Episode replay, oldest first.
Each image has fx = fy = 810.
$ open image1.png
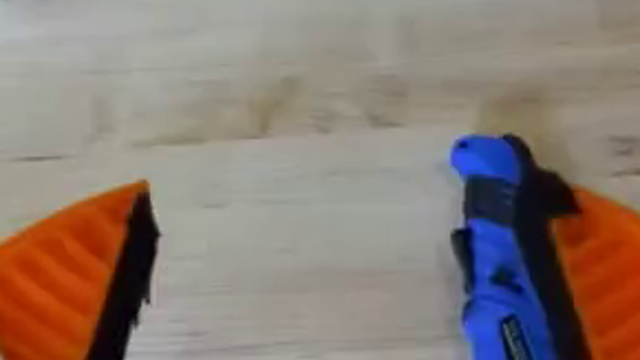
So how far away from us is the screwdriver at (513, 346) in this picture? 390mm
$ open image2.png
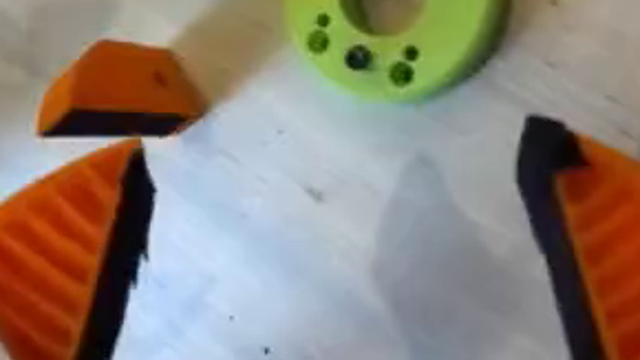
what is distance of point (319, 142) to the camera 356mm
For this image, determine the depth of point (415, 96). 319mm
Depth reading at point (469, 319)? 327mm
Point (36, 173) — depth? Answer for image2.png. 425mm
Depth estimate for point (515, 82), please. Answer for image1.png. 502mm
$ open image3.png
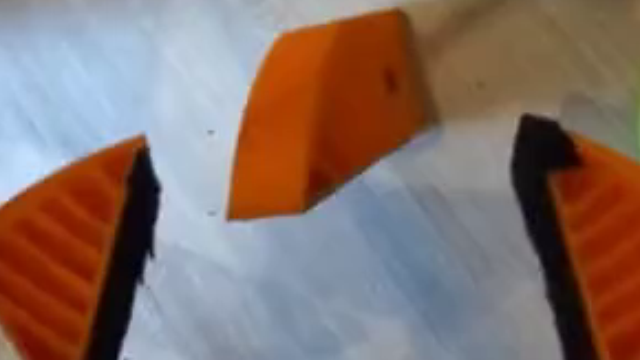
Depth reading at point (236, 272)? 292mm
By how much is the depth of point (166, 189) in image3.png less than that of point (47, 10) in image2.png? 127mm
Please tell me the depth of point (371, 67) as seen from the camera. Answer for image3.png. 212mm
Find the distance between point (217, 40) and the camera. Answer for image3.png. 277mm
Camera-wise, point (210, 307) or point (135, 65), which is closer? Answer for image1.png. Point (210, 307)
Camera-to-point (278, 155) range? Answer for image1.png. 507mm
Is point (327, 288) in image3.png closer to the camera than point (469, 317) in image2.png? Yes
